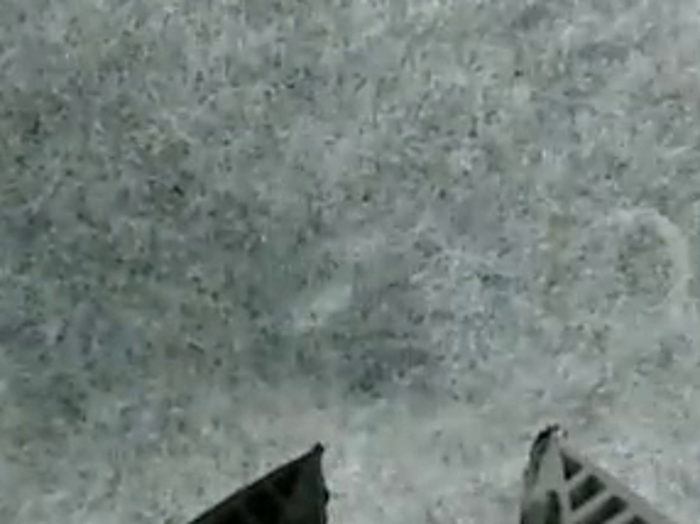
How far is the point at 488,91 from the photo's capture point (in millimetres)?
144

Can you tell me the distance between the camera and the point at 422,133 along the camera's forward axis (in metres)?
0.15

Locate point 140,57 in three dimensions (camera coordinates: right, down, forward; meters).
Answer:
(-0.028, -0.027, 0.148)

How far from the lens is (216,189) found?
0.489ft

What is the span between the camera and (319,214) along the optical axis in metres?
0.15

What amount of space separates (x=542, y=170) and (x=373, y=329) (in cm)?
3.1

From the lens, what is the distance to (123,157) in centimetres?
15.0

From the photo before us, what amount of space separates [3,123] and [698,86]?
0.300 feet

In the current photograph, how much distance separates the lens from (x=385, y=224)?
14.7 centimetres

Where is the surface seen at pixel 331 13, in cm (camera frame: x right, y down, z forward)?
(-0.2, -3.2, 14.5)

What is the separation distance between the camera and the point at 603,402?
14.7 centimetres

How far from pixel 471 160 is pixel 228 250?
3.5cm

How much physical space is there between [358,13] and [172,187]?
0.03m

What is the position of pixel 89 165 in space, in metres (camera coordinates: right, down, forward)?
(-0.035, -0.013, 0.151)

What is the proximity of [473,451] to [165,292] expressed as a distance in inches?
1.86

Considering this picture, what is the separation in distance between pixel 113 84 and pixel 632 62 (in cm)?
6.8

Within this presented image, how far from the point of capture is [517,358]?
5.79 inches

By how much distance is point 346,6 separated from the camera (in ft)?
0.48
